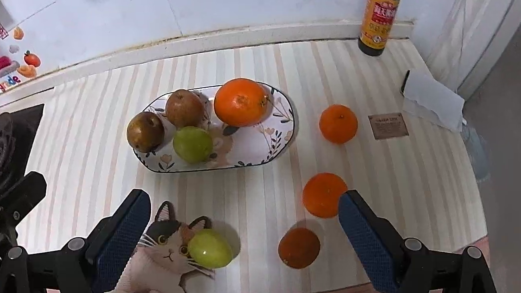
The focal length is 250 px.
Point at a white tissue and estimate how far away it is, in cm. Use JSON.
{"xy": [431, 100], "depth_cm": 37.6}
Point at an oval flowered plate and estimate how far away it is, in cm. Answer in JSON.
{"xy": [277, 140], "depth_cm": 38.2}
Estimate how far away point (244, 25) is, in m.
0.485
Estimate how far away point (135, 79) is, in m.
0.511
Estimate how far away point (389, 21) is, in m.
0.381
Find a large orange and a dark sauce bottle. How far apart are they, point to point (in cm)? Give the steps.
Large orange: pixel (241, 101), depth ~ 35.3 cm
Dark sauce bottle: pixel (381, 8), depth ~ 36.4 cm
Difference across the image ~ 31.2 cm
Depth difference = 36.4 - 35.3 = 1.1 cm
Distance = sqrt(difference across the image**2 + depth difference**2) = sqrt(31.2**2 + 1.1**2) = 31.2 cm
